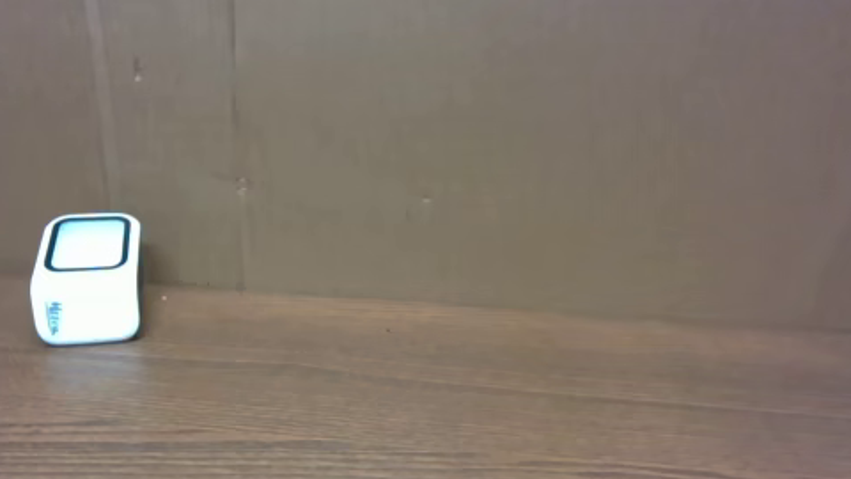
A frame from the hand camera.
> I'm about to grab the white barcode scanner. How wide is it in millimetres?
90
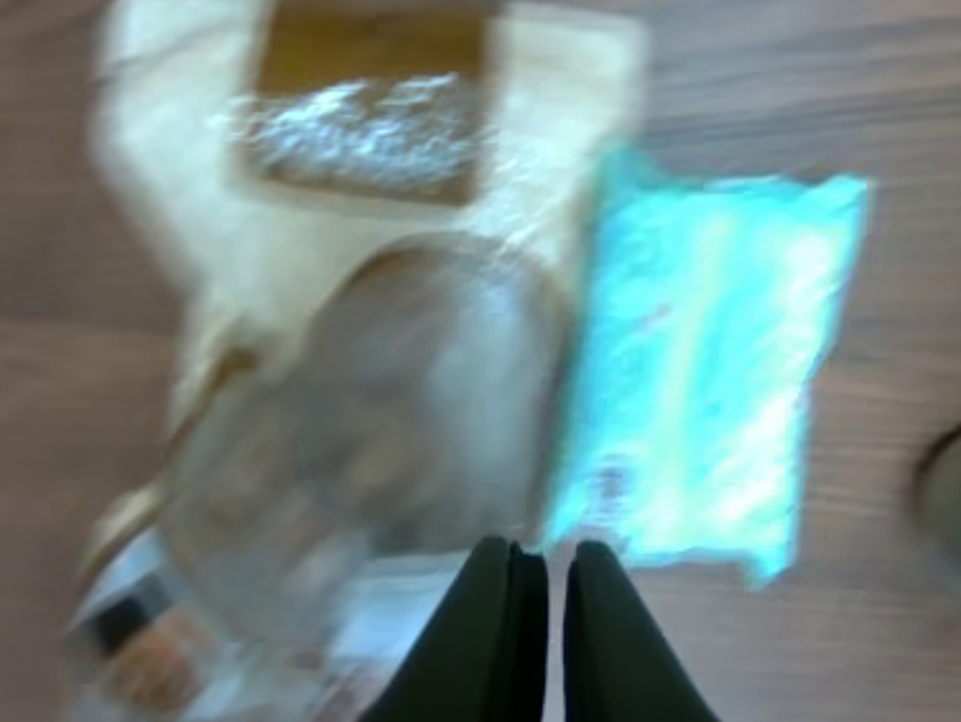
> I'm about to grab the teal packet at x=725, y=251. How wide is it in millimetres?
69
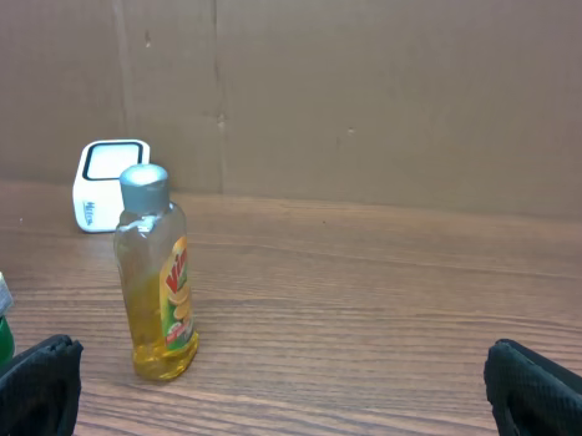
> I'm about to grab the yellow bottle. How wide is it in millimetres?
45
